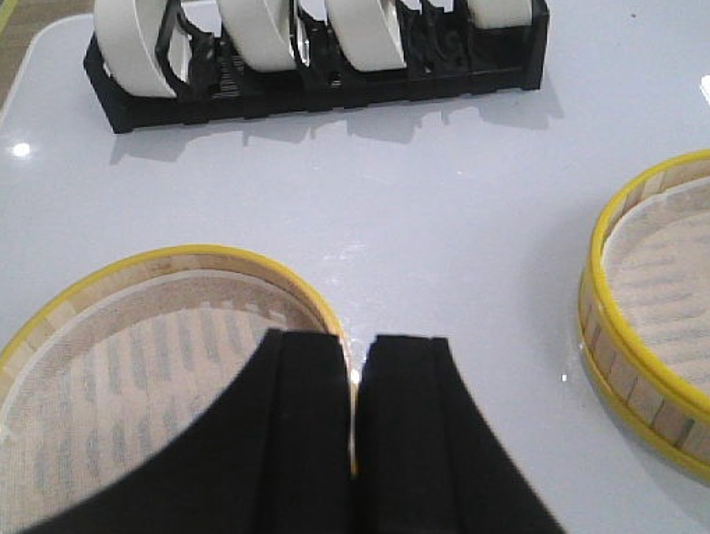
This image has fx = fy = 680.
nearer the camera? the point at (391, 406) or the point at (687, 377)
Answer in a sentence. It's the point at (391, 406).
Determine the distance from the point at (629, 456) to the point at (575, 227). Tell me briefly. About 179 mm.
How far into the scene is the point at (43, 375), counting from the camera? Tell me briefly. Roughly 450 mm.
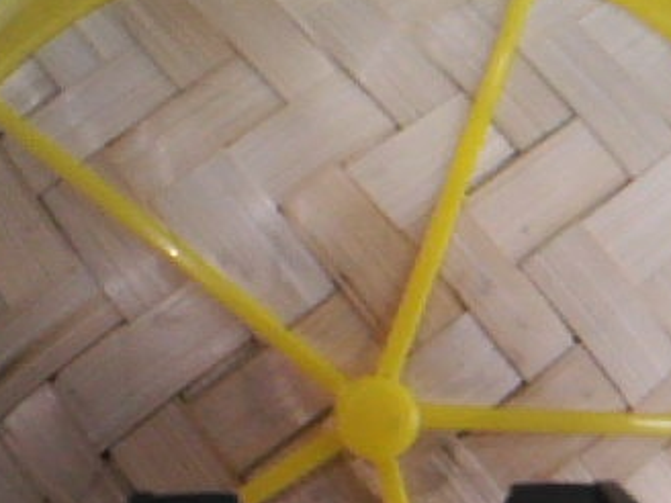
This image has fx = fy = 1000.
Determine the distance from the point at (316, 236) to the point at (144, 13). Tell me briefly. About 58 mm.
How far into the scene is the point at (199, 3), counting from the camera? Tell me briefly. Roughly 200 mm.
